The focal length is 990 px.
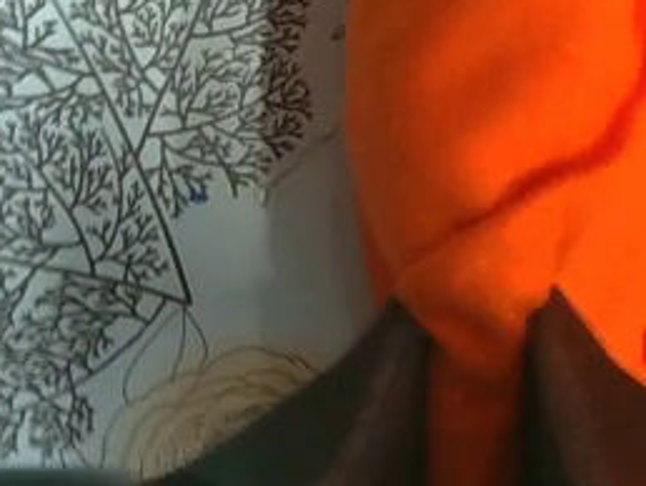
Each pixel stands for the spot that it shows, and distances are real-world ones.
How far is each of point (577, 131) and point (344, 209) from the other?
44 mm

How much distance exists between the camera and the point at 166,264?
15.3cm

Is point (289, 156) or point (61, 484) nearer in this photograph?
point (61, 484)

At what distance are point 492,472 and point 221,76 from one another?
0.228 ft

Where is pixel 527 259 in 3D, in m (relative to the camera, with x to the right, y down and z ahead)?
(0.026, 0.002, 0.124)

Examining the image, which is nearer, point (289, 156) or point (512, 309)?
point (512, 309)

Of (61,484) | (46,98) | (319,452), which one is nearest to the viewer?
(61,484)

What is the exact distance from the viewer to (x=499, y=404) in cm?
12.6

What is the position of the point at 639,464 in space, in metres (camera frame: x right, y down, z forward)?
(0.026, 0.018, 0.079)

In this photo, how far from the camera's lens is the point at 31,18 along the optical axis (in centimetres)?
14.1

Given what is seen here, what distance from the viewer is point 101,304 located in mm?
151

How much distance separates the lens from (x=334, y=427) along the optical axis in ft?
0.303

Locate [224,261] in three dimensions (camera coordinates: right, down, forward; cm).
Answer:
(-1.5, 0.3, 15.5)

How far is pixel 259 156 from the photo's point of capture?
0.505ft

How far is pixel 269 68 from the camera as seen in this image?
15.2 centimetres

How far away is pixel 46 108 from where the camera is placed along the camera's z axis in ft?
0.472

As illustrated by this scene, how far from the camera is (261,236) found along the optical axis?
6.16 inches

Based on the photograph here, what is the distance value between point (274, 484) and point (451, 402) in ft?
0.170

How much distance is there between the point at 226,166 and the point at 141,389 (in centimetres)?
3.6

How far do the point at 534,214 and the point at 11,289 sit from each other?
7.4 centimetres

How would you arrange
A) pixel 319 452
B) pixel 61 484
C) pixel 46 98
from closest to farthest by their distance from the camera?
1. pixel 61 484
2. pixel 319 452
3. pixel 46 98

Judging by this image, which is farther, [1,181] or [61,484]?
[1,181]

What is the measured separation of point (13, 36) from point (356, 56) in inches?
1.85
